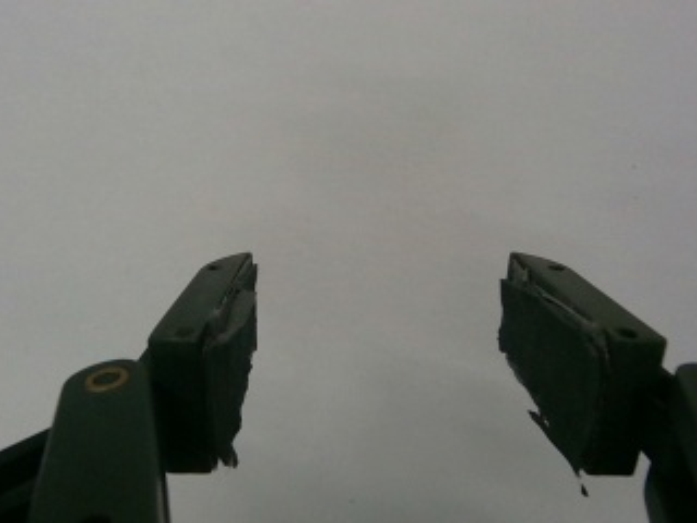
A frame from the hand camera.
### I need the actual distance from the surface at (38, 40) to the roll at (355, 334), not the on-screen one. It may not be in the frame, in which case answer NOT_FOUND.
NOT_FOUND

